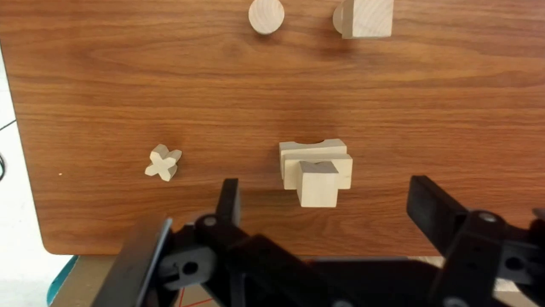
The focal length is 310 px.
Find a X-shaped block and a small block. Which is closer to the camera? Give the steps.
X-shaped block: pixel (162, 163), depth ≈ 29.8 cm
Small block: pixel (319, 189), depth ≈ 25.9 cm
Depths: 25.9 < 29.8
Closer to the camera: small block
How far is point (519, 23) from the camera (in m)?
0.290
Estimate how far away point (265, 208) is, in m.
0.345
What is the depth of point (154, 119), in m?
0.311
